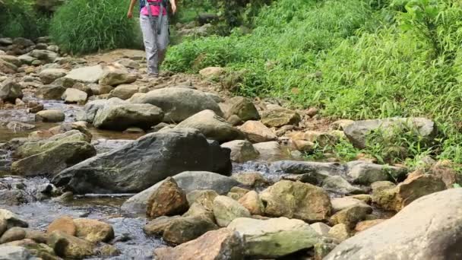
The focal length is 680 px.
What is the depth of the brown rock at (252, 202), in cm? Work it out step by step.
Edge pixels: (243, 195), (263, 213)
True size ≈ 16.4 cm
Size in the image = √((263 − 243)² + (213 − 195)²) = 27 px
Depth = focal length × true size ÷ size in the image = 680 × 16.4 ÷ 27 = 413.0 cm
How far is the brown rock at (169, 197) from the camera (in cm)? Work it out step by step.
Edge pixels: (145, 207), (188, 207)
True size ≈ 25.6 cm
Size in the image = 188 − 145 = 43 px
Depth = focal length × true size ÷ size in the image = 680 × 25.6 ÷ 43 = 404.8 cm
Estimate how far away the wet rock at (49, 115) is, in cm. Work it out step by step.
Edge pixels: (34, 116), (65, 116)
True size ≈ 31.9 cm
Size in the image = 65 − 34 = 31 px
Depth = focal length × true size ÷ size in the image = 680 × 31.9 ÷ 31 = 699.7 cm
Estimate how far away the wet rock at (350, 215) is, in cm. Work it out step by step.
Edge pixels: (331, 224), (372, 209)
True size ≈ 26.1 cm
Size in the image = √((372 − 331)² + (224 − 209)²) = 44 px
Depth = focal length × true size ÷ size in the image = 680 × 26.1 ÷ 44 = 403.4 cm
